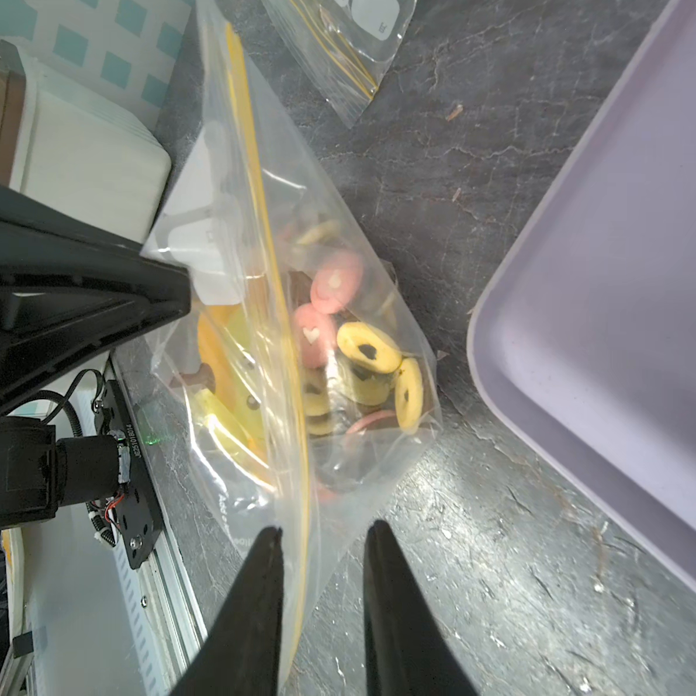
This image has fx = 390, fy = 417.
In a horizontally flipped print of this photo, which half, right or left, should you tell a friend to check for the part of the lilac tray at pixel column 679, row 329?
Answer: left
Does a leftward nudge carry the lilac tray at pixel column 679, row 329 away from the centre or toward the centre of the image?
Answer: toward the centre
